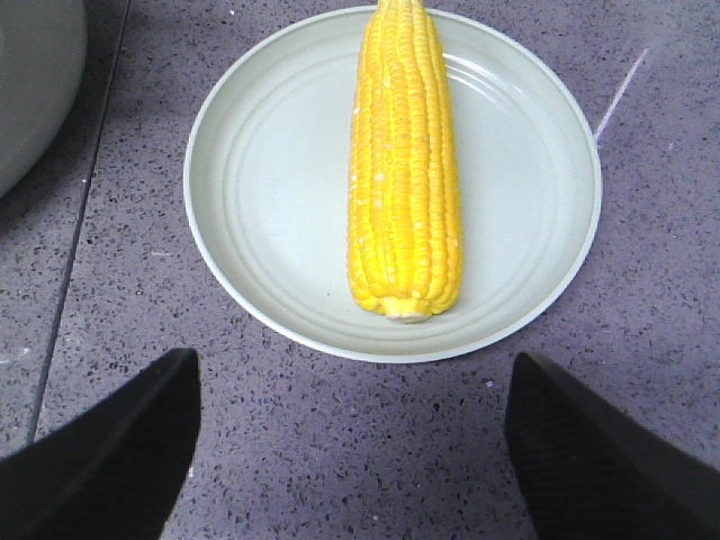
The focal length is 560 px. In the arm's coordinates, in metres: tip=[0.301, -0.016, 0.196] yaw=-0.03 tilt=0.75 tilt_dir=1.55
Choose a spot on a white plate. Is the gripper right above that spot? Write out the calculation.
White plate: at (266, 158)
Going straight down, the gripper lands at: (357, 432)
Gap right in the picture ~ -0.049 m
Gap up in the picture ~ 0.134 m
Picture right, in the arm's axes = (cos(yaw), sin(yaw)) = (cos(-0.03), sin(-0.03)) = (1.000, -0.030)
Picture up, in the arm's axes = (-sin(yaw), cos(yaw)) = (0.030, 1.000)
Move = gap right * picture right + gap up * picture up = -0.049 * (1.000, -0.030) + 0.134 * (0.030, 1.000) = (-0.045, 0.135) m
Target = tip + move = (0.301, -0.016) + (-0.045, 0.135) = (0.256, 0.119) m
Length of the move = sqrt((-0.045)**2 + 0.135**2) = 0.142 m
Lined up (within 0.02 m)? 0.142 >= 0.02, so no
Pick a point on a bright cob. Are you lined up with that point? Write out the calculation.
Bright cob: at (403, 208)
Going straight down, the gripper lands at: (357, 432)
Gap right in the picture ~ 0.017 m
Gap up in the picture ~ 0.085 m
Picture right, in the arm's axes = (cos(yaw), sin(yaw)) = (cos(-0.03), sin(-0.03)) = (1.000, -0.030)
Picture up, in the arm's axes = (-sin(yaw), cos(yaw)) = (0.030, 1.000)
Move = gap right * picture right + gap up * picture up = 0.017 * (1.000, -0.030) + 0.085 * (0.030, 1.000) = (0.020, 0.084) m
Target = tip + move = (0.301, -0.016) + (0.020, 0.084) = (0.321, 0.068) m
Length of the move = sqrt(0.020**2 + 0.084**2) = 0.086 m
Lined up (within 0.02 m)? 0.086 >= 0.02, so no
